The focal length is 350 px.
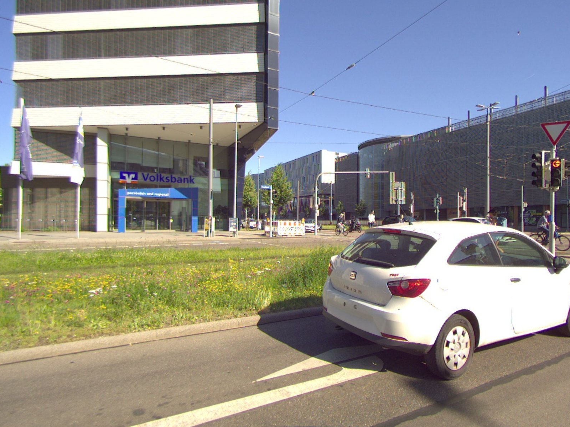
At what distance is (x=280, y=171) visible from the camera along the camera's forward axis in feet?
127

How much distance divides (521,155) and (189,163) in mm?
61998

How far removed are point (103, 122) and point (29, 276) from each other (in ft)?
83.5

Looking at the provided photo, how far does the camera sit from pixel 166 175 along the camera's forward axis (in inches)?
1327

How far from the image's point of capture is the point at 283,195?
3765 centimetres

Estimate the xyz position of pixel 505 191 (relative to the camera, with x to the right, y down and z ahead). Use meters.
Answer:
(44.01, -4.15, 67.26)

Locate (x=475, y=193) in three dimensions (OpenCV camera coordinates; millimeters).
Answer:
(41477, -4268, 73756)

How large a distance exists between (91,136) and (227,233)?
16600mm

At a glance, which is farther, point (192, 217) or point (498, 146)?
point (498, 146)

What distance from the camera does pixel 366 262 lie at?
342cm

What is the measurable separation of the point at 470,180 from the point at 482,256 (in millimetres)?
81624

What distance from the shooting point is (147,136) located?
33429mm

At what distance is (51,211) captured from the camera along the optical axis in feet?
108

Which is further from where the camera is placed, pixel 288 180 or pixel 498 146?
pixel 498 146

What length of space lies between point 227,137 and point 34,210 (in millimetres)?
18188

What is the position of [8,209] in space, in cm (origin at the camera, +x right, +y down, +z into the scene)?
(-2472, -38, 3324)

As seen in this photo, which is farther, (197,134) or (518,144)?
(518,144)

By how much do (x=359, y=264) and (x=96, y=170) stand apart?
3103 cm

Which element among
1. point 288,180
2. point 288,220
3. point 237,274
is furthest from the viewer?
point 288,180

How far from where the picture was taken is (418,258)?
10.6 ft

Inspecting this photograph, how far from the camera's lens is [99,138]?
1167 inches

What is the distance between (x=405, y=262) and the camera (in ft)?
10.2

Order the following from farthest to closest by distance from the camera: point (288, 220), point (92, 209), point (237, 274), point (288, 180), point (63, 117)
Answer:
point (288, 180) → point (92, 209) → point (63, 117) → point (288, 220) → point (237, 274)
